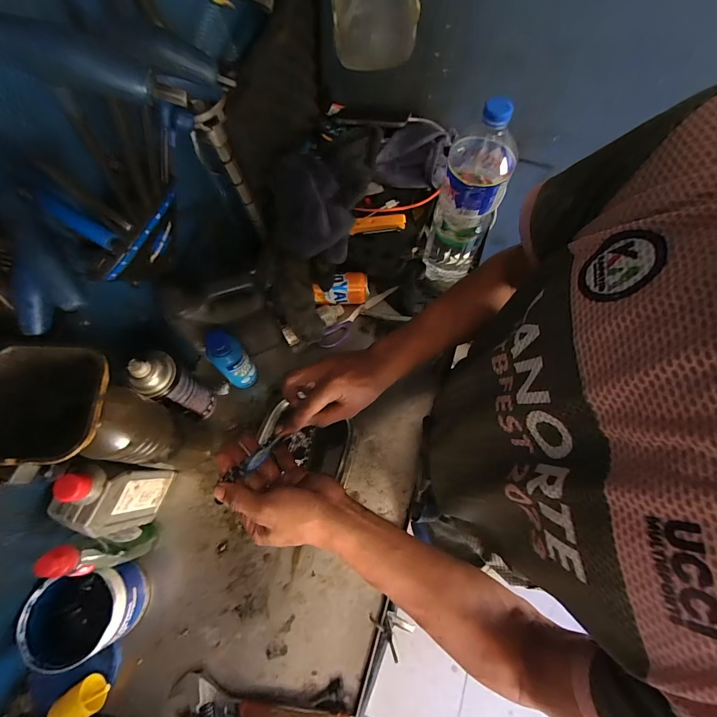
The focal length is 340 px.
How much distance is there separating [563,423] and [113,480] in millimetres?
469

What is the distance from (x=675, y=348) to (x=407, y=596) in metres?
0.303

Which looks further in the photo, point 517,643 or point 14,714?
point 14,714

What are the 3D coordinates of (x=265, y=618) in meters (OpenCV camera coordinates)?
(-0.132, 0.370, 0.487)

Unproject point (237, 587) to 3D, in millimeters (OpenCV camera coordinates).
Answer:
(-177, 333, 500)

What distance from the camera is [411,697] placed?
120.0cm

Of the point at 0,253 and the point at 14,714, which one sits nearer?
the point at 0,253

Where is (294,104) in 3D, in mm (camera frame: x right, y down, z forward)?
(-123, -490, 662)

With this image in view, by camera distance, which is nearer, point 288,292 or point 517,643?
point 517,643

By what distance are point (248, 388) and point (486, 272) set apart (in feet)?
1.381

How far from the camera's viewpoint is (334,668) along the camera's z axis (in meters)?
0.469

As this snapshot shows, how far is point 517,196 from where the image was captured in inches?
32.15

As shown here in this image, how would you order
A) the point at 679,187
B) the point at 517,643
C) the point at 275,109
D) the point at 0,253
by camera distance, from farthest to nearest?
the point at 275,109
the point at 517,643
the point at 0,253
the point at 679,187

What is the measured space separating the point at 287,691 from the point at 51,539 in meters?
0.362

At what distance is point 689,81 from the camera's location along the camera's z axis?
61.1 centimetres

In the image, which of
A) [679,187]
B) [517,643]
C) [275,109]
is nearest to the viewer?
[679,187]

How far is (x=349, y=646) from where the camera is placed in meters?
0.475

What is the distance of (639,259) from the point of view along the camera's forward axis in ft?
0.674

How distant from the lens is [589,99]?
0.634 meters

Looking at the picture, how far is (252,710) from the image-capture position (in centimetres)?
43.6

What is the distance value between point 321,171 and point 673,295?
55.5cm

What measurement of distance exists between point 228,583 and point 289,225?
543 mm

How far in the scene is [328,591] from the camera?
1.621 ft
